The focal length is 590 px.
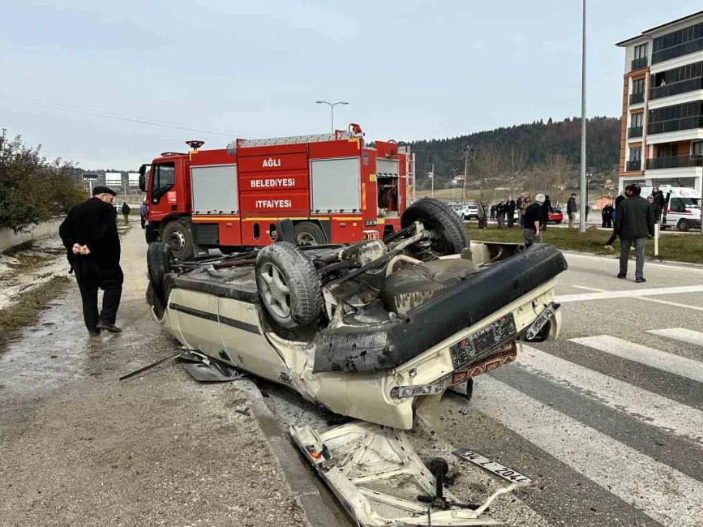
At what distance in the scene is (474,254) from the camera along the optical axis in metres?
4.42

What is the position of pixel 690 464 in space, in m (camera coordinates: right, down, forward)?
(1.97, 1.17, 3.38)

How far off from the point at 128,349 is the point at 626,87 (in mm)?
55072

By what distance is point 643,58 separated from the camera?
161 feet

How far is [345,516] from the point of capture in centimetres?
287

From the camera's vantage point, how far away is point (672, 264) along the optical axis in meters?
13.1

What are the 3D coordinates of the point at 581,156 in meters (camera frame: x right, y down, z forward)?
(9.92, -4.63, 25.11)

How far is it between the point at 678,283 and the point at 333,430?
8882 millimetres

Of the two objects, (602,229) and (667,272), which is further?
(602,229)

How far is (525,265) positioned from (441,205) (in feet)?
4.47

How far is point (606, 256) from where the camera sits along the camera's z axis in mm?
15102

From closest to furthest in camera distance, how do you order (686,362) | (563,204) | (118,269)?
1. (686,362)
2. (118,269)
3. (563,204)

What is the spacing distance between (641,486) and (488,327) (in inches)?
45.9

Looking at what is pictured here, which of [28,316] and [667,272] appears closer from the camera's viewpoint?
[28,316]

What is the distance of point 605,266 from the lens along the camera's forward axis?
12997 millimetres

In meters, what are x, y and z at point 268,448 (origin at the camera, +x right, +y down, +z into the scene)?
(-0.49, 1.09, 3.46)

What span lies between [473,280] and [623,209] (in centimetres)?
843

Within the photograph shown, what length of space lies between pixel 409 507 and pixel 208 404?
6.53 ft

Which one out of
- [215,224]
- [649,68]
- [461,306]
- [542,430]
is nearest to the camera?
[461,306]

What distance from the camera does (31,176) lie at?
18.3m

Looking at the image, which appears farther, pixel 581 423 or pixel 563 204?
pixel 563 204

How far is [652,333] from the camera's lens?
6.45 meters

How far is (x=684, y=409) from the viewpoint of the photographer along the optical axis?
4.21 m
